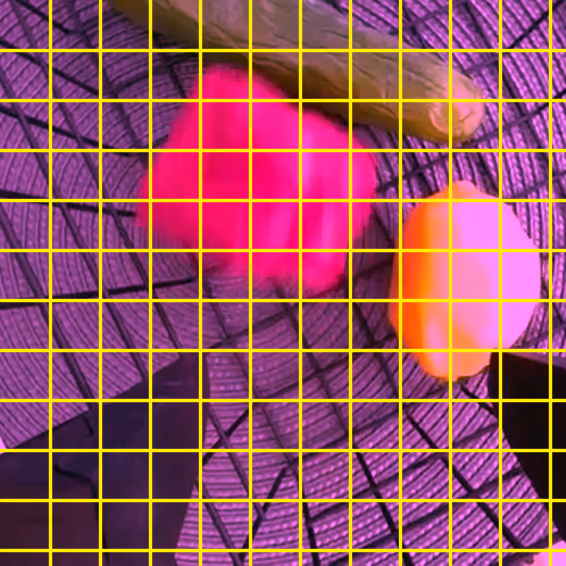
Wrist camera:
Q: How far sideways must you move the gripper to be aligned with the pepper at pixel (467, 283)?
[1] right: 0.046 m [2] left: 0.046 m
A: 1
